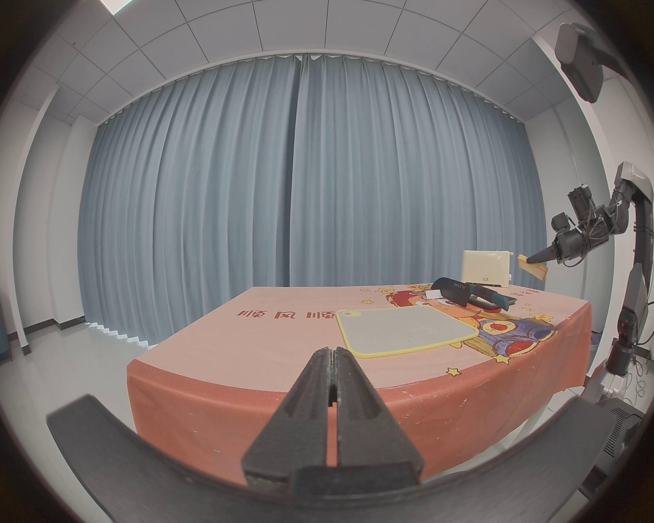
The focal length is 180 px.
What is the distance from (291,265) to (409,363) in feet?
3.337

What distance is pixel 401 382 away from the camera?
0.558ft

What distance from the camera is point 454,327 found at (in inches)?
11.26

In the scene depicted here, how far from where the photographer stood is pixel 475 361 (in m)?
0.178

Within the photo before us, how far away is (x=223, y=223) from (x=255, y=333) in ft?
3.708

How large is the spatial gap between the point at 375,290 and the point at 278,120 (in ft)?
4.570

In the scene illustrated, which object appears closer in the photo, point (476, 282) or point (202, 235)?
point (476, 282)

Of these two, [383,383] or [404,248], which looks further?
[404,248]

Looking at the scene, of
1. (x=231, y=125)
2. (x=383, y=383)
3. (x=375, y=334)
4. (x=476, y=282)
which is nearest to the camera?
(x=383, y=383)

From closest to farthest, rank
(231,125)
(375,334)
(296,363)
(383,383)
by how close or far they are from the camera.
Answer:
(383,383)
(296,363)
(375,334)
(231,125)

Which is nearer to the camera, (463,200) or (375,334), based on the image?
(375,334)

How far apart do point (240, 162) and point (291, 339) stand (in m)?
1.339

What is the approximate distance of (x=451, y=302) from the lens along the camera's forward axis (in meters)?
0.453

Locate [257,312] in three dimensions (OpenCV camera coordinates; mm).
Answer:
(-169, 126, 411)

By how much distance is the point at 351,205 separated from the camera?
118.0 centimetres

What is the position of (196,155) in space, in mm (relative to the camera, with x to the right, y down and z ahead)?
(-1058, -864, 1104)

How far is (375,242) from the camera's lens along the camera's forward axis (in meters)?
1.216

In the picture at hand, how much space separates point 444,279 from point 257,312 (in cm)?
54.8

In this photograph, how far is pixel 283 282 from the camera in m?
1.200

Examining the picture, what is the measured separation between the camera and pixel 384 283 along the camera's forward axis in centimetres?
123.6

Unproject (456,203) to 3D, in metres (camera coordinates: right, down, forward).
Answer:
(1.098, -0.488, 1.230)

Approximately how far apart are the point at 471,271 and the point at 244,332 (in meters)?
0.898

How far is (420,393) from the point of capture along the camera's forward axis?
148 mm
